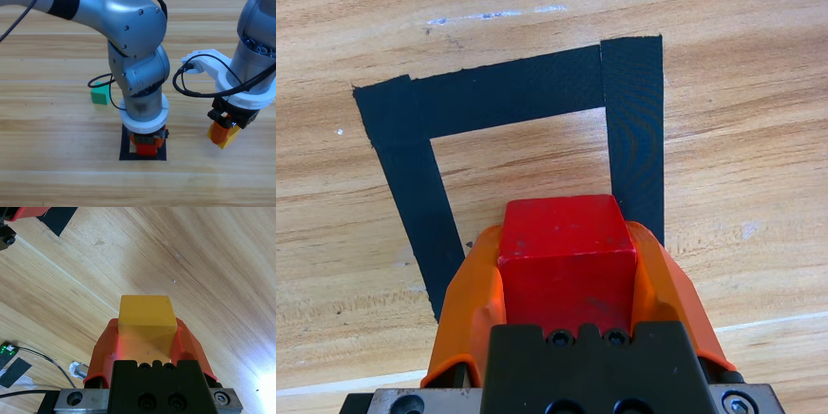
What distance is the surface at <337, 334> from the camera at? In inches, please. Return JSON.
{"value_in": 6.5}
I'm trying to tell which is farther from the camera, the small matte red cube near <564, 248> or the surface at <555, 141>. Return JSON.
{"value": "surface at <555, 141>"}
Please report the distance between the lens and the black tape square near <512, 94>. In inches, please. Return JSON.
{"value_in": 5.0}
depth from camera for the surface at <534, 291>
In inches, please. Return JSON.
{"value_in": 4.5}
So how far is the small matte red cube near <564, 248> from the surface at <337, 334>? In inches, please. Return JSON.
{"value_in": 4.9}
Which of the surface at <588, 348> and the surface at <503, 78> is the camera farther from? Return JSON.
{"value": "surface at <503, 78>"}
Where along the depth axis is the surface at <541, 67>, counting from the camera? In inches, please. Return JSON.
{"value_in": 4.9}
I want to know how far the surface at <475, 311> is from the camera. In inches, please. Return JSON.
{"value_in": 3.7}
